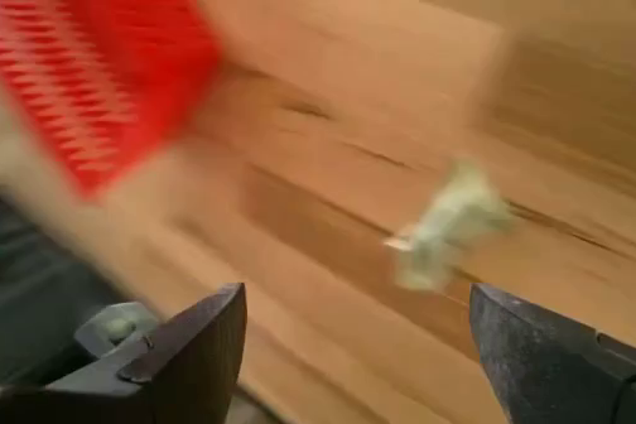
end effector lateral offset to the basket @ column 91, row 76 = 0.15 m to the left
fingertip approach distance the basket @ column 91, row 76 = 0.16 m
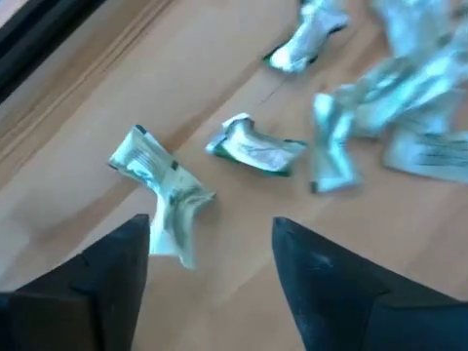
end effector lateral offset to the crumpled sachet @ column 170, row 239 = 0.02 m to the left
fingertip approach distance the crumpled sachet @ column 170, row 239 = 0.04 m
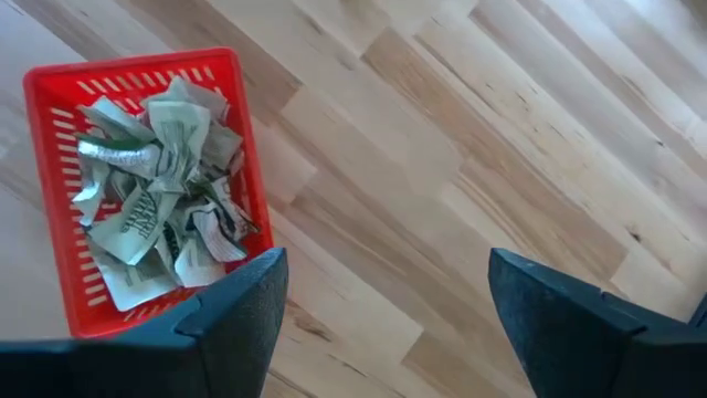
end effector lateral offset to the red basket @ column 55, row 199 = 0.18 m to the left
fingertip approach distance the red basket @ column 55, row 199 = 0.09 m
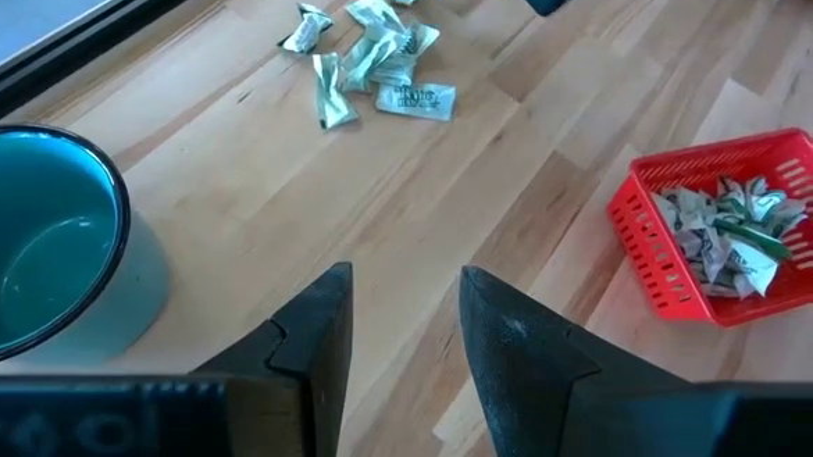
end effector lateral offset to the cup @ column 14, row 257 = 0.22 m to the left
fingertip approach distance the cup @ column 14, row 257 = 0.14 m
